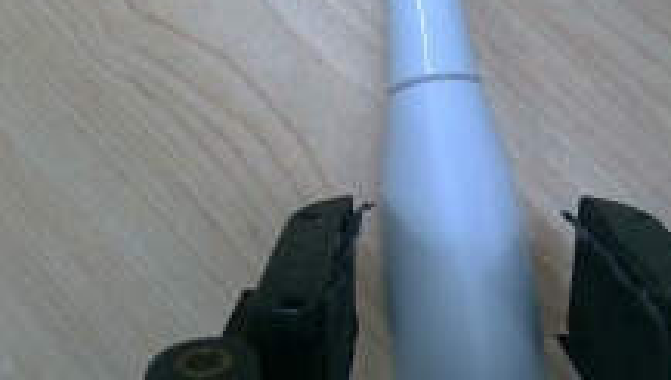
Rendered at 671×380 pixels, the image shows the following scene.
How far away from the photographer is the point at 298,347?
70 millimetres

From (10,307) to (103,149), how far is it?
33mm

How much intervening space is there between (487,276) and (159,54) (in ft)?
0.26

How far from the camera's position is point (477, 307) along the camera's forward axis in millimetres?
82

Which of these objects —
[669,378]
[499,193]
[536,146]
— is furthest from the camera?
[536,146]

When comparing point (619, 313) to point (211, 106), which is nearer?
point (619, 313)

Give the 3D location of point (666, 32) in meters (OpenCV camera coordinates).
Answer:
(0.062, -0.029, 0.120)

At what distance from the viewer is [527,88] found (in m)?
0.12

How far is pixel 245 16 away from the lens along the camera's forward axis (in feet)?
0.42

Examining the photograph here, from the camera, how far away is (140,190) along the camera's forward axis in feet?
0.42

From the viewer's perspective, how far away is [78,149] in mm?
130

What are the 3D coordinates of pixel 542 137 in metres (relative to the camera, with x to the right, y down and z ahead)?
(0.038, -0.010, 0.120)

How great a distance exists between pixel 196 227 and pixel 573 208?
68mm

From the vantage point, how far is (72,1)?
0.13 m

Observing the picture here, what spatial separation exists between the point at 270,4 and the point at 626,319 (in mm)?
87

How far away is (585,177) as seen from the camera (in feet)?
0.39

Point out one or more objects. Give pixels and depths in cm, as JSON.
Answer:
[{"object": "white toothbrush", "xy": [456, 285], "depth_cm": 8.3}]
